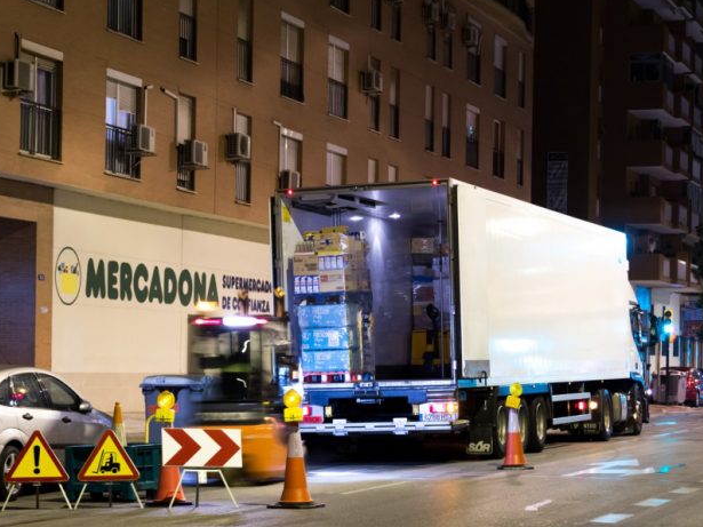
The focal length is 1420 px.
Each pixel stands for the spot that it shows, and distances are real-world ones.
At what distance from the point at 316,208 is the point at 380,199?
44.7 inches

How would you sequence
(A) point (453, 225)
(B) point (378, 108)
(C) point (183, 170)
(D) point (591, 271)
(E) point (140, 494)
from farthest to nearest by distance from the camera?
(B) point (378, 108) > (C) point (183, 170) > (D) point (591, 271) > (A) point (453, 225) > (E) point (140, 494)

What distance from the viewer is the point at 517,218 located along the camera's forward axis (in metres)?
23.2

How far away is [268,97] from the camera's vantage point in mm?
36345

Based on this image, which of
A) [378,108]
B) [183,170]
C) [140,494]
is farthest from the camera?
[378,108]

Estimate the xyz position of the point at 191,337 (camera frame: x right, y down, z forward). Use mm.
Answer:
(-2160, 1003, 19160)

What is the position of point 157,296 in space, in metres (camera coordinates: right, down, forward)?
(-4.52, 0.77, 33.00)

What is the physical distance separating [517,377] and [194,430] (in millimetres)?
9317

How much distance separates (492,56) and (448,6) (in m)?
4.07

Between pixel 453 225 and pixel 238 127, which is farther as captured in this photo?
pixel 238 127

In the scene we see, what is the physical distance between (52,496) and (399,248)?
7.56m

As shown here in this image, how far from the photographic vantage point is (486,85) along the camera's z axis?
49.5 meters

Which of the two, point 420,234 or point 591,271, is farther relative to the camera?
point 591,271

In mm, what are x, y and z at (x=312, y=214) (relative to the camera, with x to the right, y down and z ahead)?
(-615, -777, 22462)

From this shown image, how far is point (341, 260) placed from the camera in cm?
2183

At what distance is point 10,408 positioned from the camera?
54.9 feet

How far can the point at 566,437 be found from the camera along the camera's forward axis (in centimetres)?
3036

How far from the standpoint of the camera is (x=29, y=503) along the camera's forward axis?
53.3 feet

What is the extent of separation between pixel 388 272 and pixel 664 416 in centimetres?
2363

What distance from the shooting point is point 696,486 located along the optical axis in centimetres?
1759

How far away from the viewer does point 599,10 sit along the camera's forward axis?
2640 inches

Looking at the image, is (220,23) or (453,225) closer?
(453,225)

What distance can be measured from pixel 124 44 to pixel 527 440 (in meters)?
13.0
